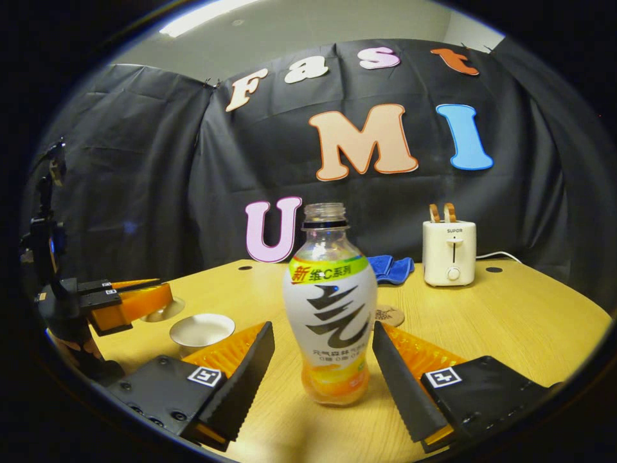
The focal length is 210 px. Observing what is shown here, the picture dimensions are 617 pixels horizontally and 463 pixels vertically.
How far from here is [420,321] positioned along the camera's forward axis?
0.29 metres

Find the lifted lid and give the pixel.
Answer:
(163, 312)

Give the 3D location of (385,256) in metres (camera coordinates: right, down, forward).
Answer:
(0.270, 0.101, 0.679)

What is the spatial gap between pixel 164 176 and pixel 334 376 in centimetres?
119.6

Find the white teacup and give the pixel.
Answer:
(202, 329)

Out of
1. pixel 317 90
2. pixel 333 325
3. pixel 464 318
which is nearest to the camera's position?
pixel 333 325

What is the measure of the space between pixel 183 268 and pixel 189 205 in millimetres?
365

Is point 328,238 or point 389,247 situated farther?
point 389,247

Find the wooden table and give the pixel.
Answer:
(513, 321)

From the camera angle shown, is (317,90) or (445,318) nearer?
(445,318)

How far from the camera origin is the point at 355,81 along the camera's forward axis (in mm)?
672

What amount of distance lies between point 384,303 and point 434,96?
0.86 m

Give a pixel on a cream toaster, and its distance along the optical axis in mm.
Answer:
(448, 253), 392 mm

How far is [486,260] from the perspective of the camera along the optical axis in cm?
53.2

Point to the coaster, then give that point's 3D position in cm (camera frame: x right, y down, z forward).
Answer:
(390,316), at (14.7, 17.6, 32.5)

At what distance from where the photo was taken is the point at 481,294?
1.045ft

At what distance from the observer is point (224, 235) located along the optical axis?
2.974 ft

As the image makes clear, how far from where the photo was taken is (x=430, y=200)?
62.4 cm

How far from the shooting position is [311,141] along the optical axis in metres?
0.78

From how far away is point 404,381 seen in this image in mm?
65

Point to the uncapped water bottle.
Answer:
[330, 315]

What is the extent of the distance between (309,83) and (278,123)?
30.2 cm

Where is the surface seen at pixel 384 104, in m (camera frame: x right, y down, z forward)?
(0.285, -0.583, 0.637)
